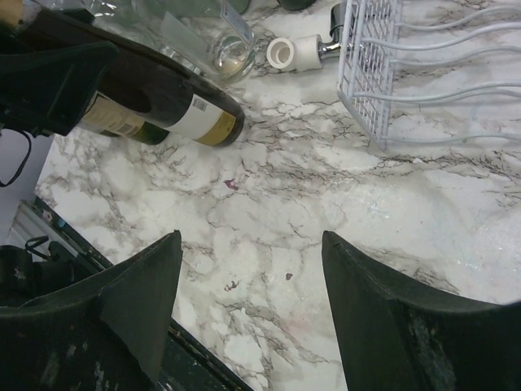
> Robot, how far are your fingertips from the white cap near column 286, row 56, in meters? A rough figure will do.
The fingertips are 0.29 m from the white cap near column 286, row 56.
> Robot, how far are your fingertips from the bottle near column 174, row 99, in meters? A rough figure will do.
The fingertips are 0.24 m from the bottle near column 174, row 99.
